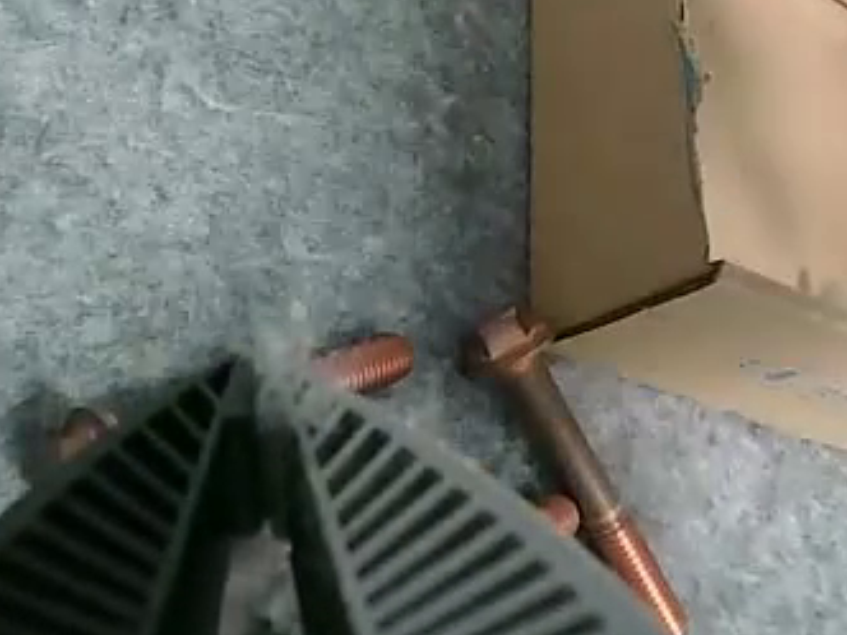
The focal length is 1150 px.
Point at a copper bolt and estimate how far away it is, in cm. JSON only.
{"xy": [511, 343], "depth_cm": 22.0}
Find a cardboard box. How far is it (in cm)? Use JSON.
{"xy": [787, 29], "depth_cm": 33.7}
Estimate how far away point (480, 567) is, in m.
0.095
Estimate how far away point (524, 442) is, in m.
0.229
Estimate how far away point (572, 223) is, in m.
0.239
